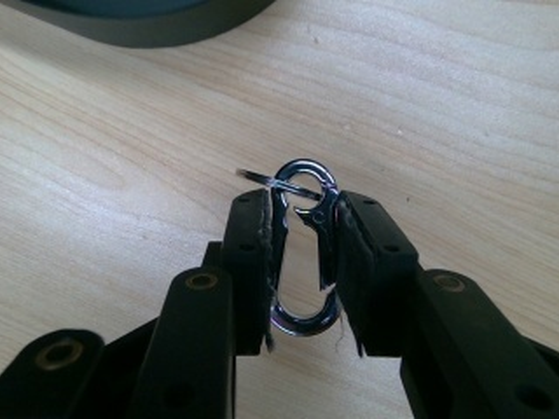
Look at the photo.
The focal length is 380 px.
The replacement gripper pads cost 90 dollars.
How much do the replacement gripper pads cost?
90 dollars
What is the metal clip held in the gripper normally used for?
Hooking or fastening things together, such as keys
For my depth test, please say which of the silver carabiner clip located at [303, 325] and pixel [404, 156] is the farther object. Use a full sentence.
Of the silver carabiner clip located at [303, 325] and pixel [404, 156], the more distant from the viewpoint is pixel [404, 156].
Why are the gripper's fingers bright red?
They aren't red; they're black.
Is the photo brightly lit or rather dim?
Rather dim
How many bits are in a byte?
Eight
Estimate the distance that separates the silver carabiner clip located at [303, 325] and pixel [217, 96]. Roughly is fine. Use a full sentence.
As the crow flies, the silver carabiner clip located at [303, 325] to pixel [217, 96] is 9 cm.
